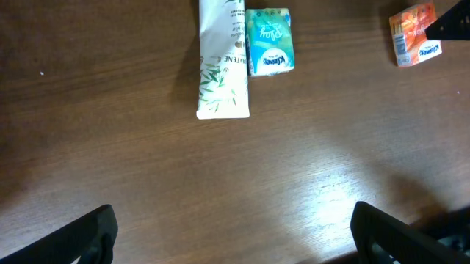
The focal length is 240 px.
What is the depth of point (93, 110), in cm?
27.4
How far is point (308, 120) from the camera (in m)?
0.34
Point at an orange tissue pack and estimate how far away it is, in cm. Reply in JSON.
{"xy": [416, 48], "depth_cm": 33.0}
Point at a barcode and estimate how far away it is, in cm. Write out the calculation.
Pixel: (400, 43)
Opposite edges: (399, 35), (402, 54)
Span in pixels = sqrt((402 - 399)^2 + (54 - 35)^2) = 19 px
Actual span ≈ 2.7 cm
Depth = focal length * actual span / span in pixels = 240 * 2.7 / 19 = 34.1 cm
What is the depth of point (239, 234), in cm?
33.0
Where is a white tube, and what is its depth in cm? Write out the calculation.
Pixel: (224, 73)
Opposite edges: (200, 59), (246, 59)
Span in pixels = 246 - 200 = 46 px
Actual span ≈ 5.3 cm
Depth = focal length * actual span / span in pixels = 240 * 5.3 / 46 = 27.7 cm
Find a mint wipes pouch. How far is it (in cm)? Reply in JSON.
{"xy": [272, 61], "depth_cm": 28.5}
